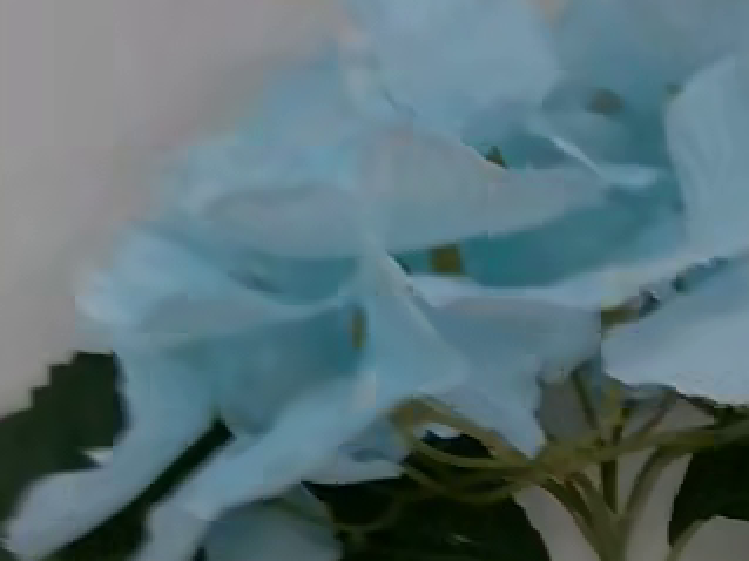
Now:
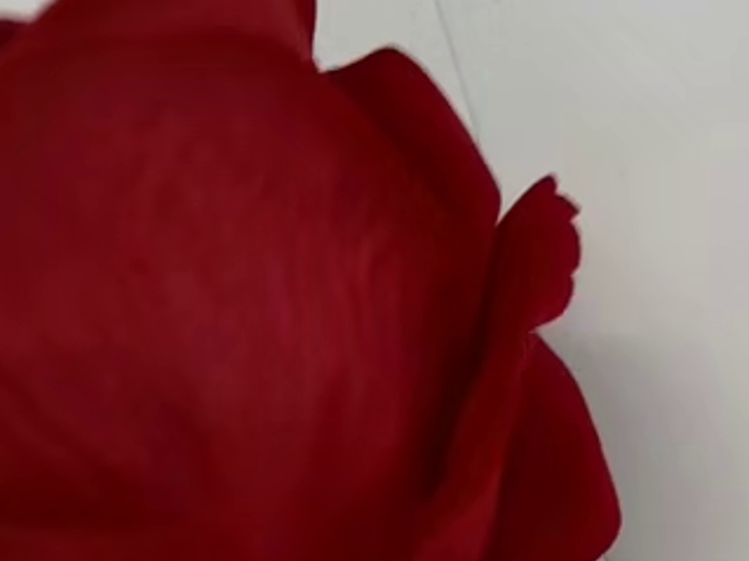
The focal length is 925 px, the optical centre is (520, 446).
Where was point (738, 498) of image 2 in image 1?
out of view
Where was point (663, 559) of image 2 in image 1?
out of view
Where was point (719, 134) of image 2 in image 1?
out of view
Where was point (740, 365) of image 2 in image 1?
out of view
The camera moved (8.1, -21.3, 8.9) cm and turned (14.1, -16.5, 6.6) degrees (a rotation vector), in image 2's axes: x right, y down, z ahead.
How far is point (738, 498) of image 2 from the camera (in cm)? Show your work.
In image 1: out of view, so can't triangulate
Estimated depth ≈ 11.9 cm
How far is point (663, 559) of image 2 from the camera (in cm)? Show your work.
In image 1: out of view, so can't triangulate
Estimated depth ≈ 11.8 cm
